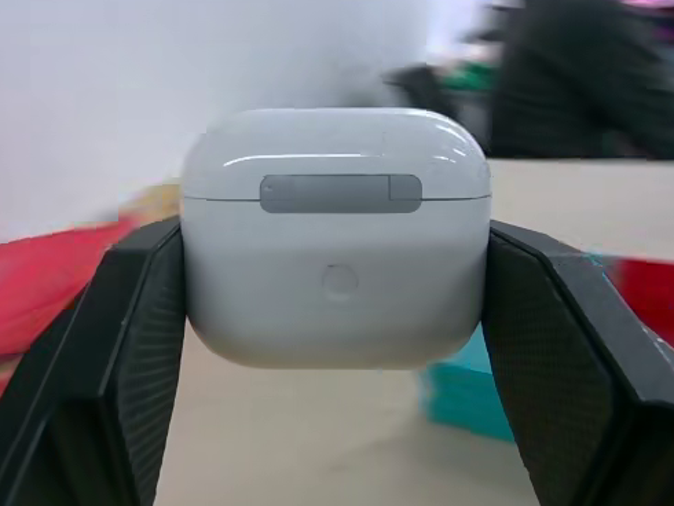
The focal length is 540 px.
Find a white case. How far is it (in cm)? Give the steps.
Position in the image: (329, 261)
Opposite edges: (185, 238), (487, 238)
Span in the image = 487 - 185 = 302 px
Actual span: about 4.9 cm
Distance from the camera = focal length * actual span / span in the image = 540 * 4.9 / 302 = 8.8 cm
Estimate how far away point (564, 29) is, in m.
0.934
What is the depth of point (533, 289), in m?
0.076
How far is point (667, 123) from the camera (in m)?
0.872
